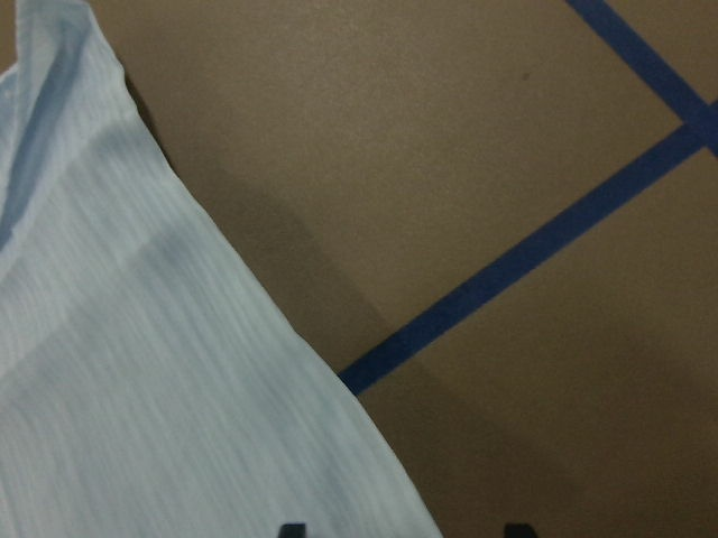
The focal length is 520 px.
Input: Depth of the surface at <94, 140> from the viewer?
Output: Approximately 20.8 centimeters.
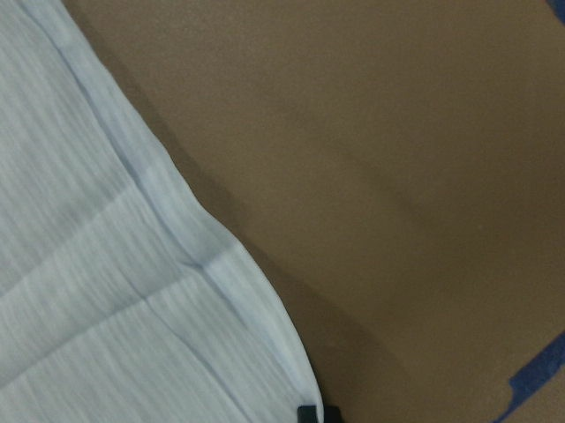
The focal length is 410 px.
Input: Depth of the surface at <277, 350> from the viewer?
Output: Approximately 15.9 centimeters.
